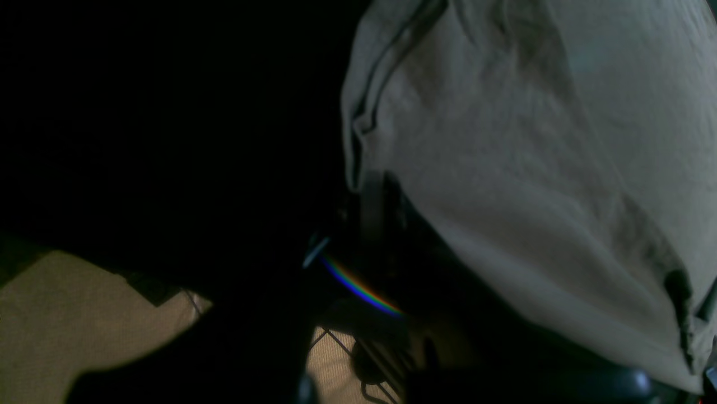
lens-to-point x=32, y=277 distance ... 64.4 cm
camera-to-point x=56, y=367 distance ... 67.9 cm
sensor-to-point x=92, y=273 distance ... 69.2 cm
depth of point x=100, y=350 ... 71.4 cm
point-to-point distance point x=32, y=277–point x=55, y=343 ... 16.1 cm
point x=124, y=334 distance to camera ... 73.0 cm
